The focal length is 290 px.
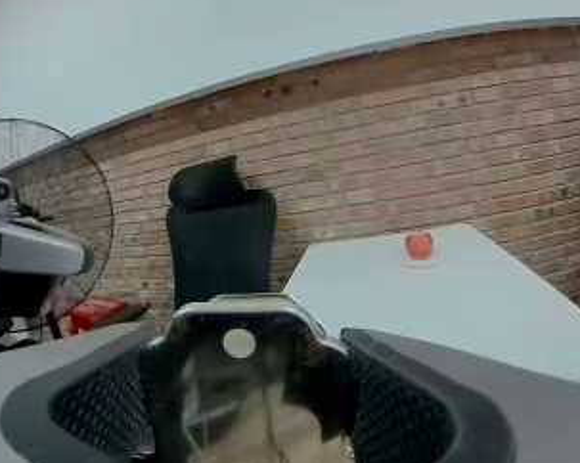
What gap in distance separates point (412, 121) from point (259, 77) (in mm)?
593

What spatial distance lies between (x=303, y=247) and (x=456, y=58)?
0.95 meters

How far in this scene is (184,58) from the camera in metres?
0.96

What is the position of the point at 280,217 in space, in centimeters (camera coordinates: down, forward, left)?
(-5.8, 119.0, 3.8)

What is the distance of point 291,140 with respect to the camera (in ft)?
3.63

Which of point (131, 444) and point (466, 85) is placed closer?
point (131, 444)

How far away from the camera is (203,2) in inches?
34.74

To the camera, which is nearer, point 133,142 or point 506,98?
point 506,98

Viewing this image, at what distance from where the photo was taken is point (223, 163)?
1.04 metres

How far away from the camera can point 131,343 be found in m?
0.08

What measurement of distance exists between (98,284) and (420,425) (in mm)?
1898

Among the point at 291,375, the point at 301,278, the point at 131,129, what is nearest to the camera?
the point at 291,375

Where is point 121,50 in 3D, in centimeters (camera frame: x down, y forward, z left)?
(-78.8, 98.8, 72.7)

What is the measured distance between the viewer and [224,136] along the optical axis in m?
1.16

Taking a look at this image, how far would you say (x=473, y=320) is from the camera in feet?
1.65

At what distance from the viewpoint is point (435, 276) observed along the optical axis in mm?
704

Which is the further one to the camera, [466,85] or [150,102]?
[150,102]

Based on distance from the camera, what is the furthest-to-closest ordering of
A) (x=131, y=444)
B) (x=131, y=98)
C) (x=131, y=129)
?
1. (x=131, y=129)
2. (x=131, y=98)
3. (x=131, y=444)

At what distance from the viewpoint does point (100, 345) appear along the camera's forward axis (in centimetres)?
7.1

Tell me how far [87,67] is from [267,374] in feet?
5.14

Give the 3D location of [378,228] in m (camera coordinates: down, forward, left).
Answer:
(-0.008, 1.122, -0.342)

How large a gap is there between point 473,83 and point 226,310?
4.033ft

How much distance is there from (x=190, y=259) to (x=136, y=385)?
1.14m
